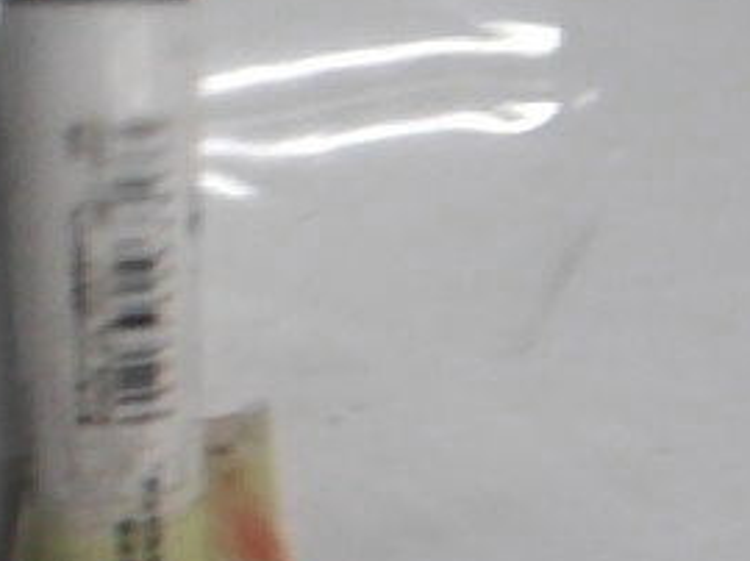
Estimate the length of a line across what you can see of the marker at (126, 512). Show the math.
Real size ≈ 1.5 cm
Opposite edges: (24, 516), (207, 509)
Size in pixels = √((207 - 24)² + (516 - 509)²) = 183 px
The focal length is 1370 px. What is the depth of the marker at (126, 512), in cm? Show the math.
Distance from the camera = focal length × real size / size in pixels = 1370 × 1.5 / 183 = 11.2 cm
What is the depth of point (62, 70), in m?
0.100
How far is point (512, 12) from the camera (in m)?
0.140
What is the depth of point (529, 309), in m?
0.150
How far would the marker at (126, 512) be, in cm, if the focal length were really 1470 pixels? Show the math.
Distance from the camera = focal length × real size / size in pixels = 1470 × 1.5 / 183 = 12.0 cm
